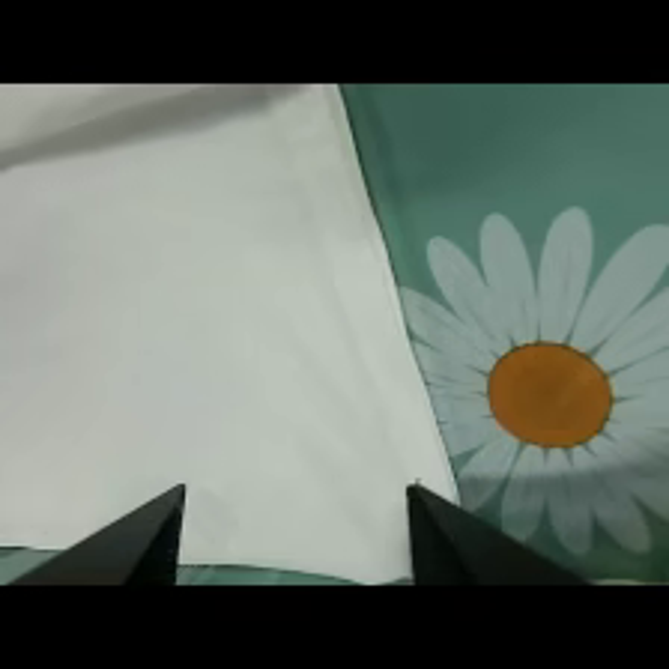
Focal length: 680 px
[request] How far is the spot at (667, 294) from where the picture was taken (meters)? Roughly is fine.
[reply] 0.19 m
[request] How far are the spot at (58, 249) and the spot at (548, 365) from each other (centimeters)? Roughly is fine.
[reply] 20 cm
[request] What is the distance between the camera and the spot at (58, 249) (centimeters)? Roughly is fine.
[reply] 30 cm
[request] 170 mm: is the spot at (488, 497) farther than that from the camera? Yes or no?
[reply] Yes
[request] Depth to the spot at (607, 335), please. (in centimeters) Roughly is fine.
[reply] 20 cm
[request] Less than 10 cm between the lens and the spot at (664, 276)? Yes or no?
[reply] No
